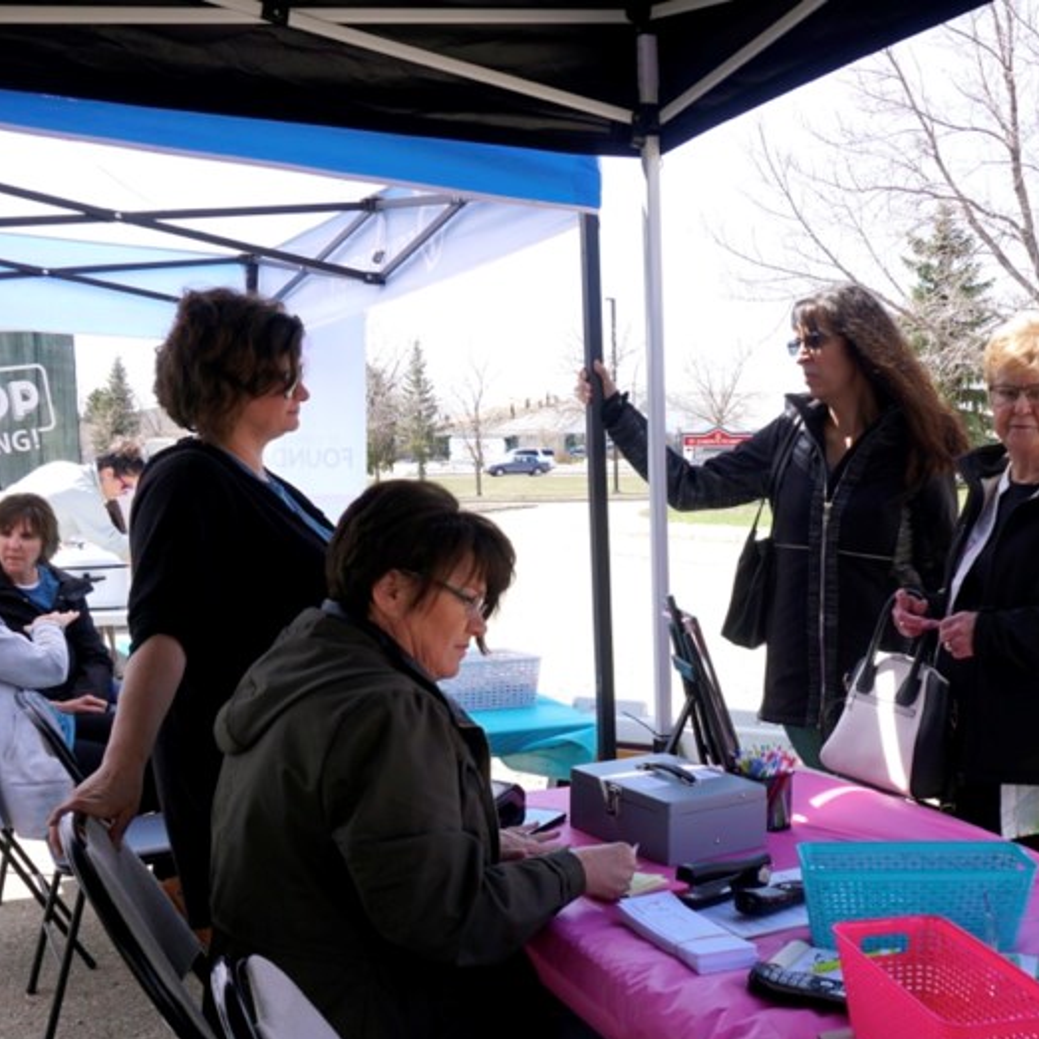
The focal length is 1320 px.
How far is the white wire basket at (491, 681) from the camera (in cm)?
401.6
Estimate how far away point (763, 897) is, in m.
1.850
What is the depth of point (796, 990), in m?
1.508
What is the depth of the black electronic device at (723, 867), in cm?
197.7
